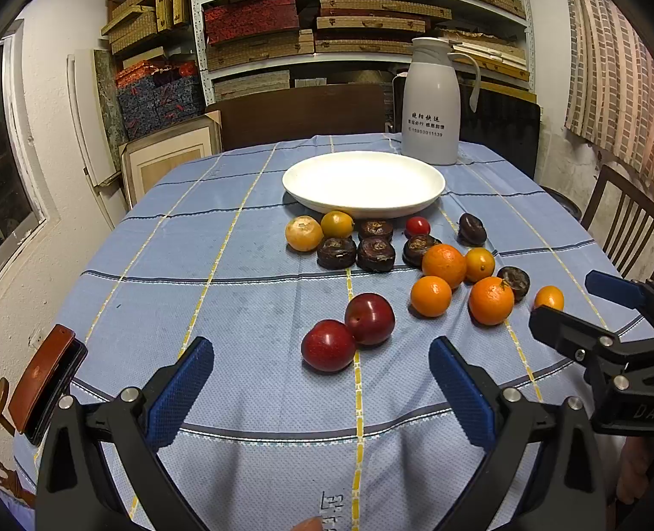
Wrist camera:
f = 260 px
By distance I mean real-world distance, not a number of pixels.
How far apart, point to point, are the spot at (496, 119) and the spot at (347, 483)? A rough figure will do. Spell it out.
one hundred sixty-seven centimetres

How far apart, point to point, are the spot at (234, 324) and the spot at (238, 276)? A rough figure will do. Spell it out.
seven centimetres

How far apart, point to point, are the spot at (388, 63) and the spot at (443, 275)? A rough figure will do. Spell it out.
one hundred thirty-seven centimetres

